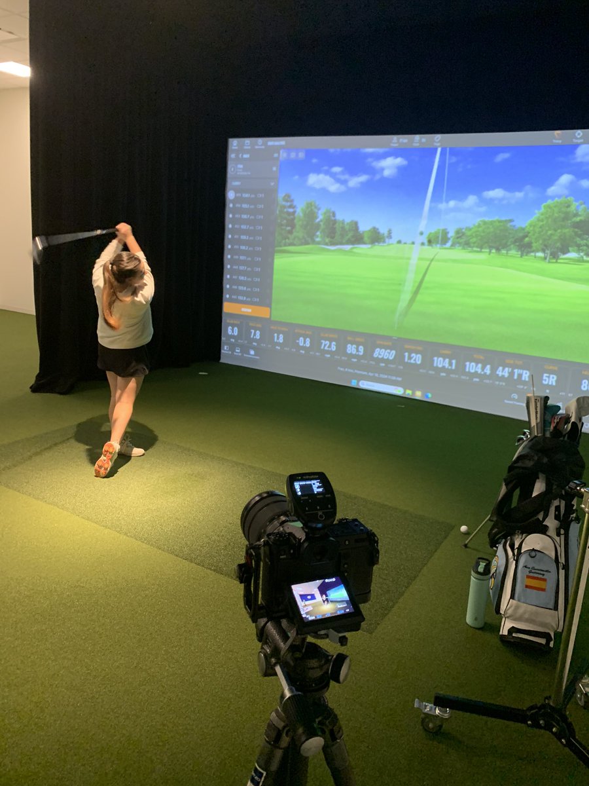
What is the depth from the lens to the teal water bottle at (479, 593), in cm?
214.8
